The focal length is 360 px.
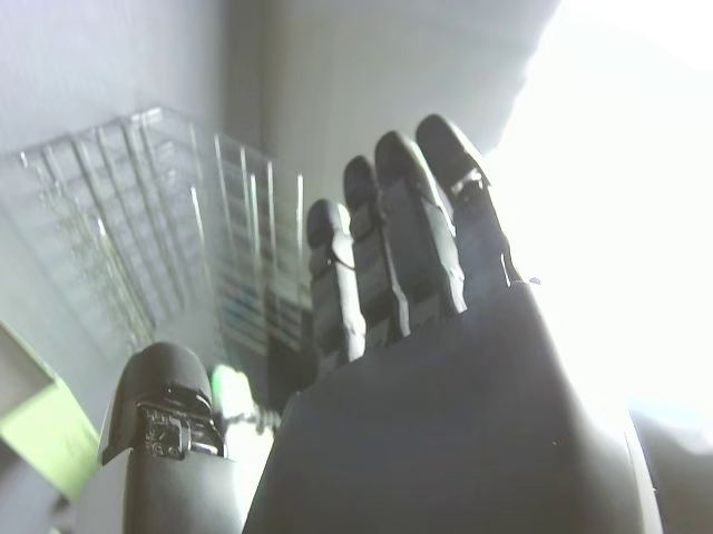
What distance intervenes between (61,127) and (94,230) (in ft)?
0.288

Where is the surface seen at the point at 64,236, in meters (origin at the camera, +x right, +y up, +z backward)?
(-0.248, 0.032, -0.282)

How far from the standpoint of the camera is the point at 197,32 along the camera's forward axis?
300mm

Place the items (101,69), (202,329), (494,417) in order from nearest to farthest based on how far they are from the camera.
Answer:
1. (494,417)
2. (101,69)
3. (202,329)

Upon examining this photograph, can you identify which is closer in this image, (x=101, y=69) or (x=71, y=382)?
(x=101, y=69)

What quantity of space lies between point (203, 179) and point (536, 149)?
13.57 inches

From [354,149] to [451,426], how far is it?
1.275ft

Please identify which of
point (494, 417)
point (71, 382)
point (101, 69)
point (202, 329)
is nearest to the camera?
point (494, 417)

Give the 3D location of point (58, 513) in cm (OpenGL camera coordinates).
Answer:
(-36.7, -27.3, -40.1)

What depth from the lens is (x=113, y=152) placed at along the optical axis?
11.24 inches

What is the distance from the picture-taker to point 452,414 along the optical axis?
0.215 feet

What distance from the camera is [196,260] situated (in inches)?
16.92

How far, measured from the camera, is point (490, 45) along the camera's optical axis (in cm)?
31.7

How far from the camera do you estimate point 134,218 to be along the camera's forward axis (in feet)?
1.078

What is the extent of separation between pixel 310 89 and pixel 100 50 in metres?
0.188

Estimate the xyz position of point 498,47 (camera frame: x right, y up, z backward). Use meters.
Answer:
(0.107, 0.203, -0.316)

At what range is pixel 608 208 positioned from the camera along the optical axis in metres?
0.397

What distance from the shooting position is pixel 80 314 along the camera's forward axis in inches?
12.83

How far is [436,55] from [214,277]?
367mm

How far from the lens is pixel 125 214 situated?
32.0 cm

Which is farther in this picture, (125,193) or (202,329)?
(202,329)

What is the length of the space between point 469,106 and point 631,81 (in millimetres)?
138

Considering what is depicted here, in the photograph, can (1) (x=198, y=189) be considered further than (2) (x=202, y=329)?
No
